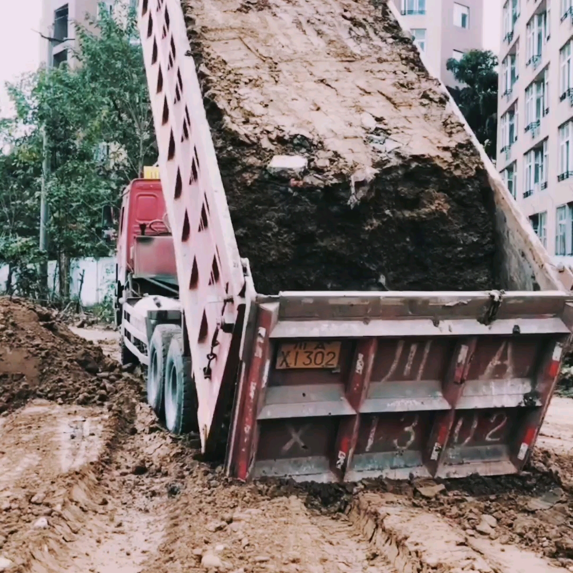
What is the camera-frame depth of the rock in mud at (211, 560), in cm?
340.4
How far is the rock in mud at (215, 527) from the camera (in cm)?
386.5
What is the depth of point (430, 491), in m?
4.375
